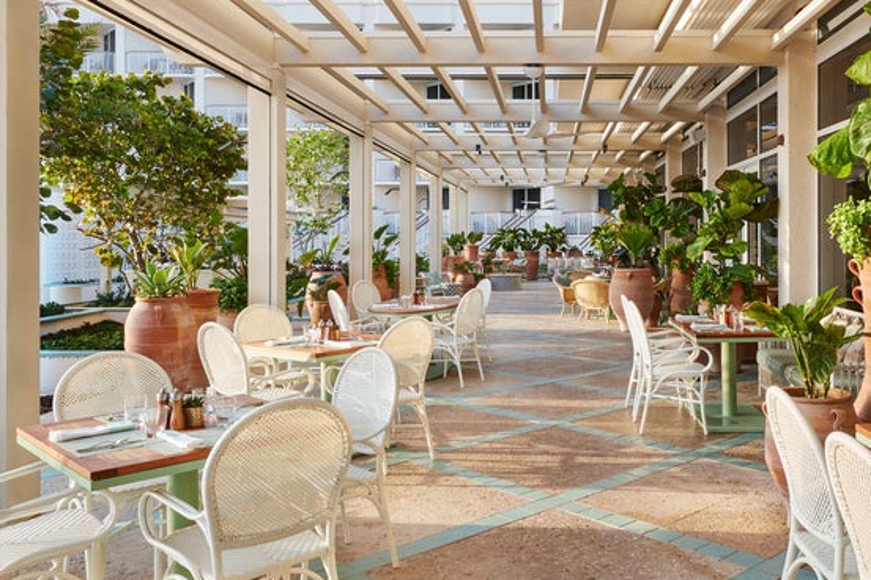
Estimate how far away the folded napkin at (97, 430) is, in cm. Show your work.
Edges: (48, 437), (133, 421)
True span: about 32.9 cm
Apparent span = sqrt((133 - 48)^2 + (437 - 421)^2) = 86 px
Focal length: about 860 px
Depth = focal length * true span / apparent span = 860 * 32.9 / 86 = 329.0 cm
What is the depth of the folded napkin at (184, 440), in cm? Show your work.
Edges: (155, 436), (207, 444)
True span: about 18.8 cm
Apparent span = sqrt((207 - 155)^2 + (444 - 436)^2) = 53 px
Depth = focal length * true span / apparent span = 860 * 18.8 / 53 = 305.1 cm
